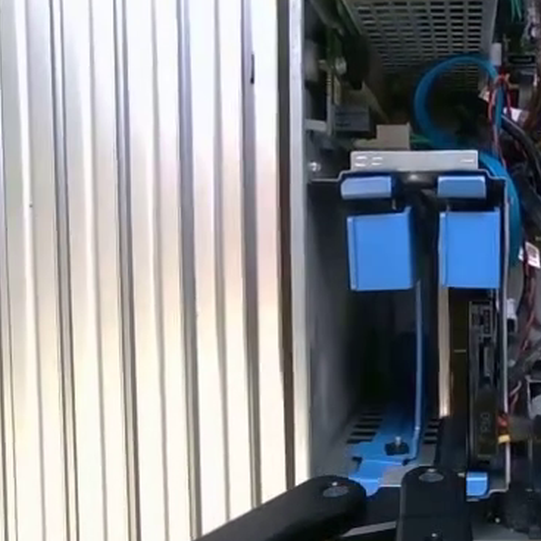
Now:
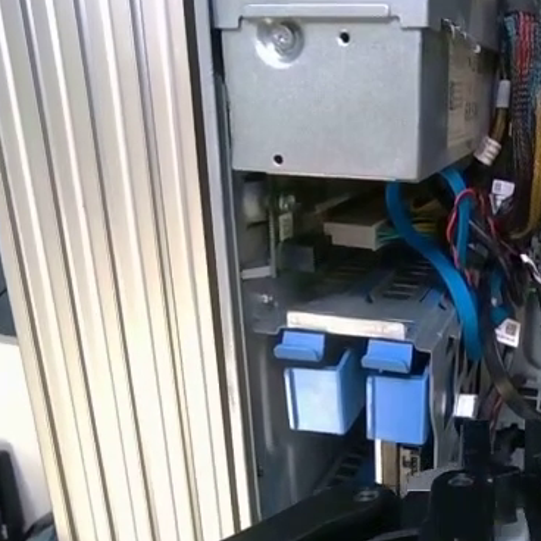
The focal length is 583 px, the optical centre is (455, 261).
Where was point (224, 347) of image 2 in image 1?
[292, 177]
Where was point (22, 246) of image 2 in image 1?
out of view
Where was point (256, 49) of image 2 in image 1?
out of view
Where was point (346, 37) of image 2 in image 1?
out of view
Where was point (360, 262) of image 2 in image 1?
hidden
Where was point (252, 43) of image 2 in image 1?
out of view
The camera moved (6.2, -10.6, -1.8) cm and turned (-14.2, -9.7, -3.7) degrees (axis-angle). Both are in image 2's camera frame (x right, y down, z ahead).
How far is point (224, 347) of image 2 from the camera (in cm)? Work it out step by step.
In image 1: (292, 177)
Lens distortion: small
With the camera's turn undone = (292, 177) rotated by (14.2, 9.7, 3.7) degrees = (398, 18)
Disparity in y = 18 − 347 = -329 px
Pixels from centre = 18 − 261 = -243 px
Depth = (focal length × move down − pixels from centre × move ahead) ÷ disparity = (583 × (-10.6) − (-243) × (-1.8)) ÷ (-329) = (-6179.8 − 437.4) ÷ (-329) = -6617.2 ÷ (-329) = 20.1 cm
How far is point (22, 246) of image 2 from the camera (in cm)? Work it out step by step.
In image 1: out of view, so can't triangulate
Depth ≈ 42.3 cm
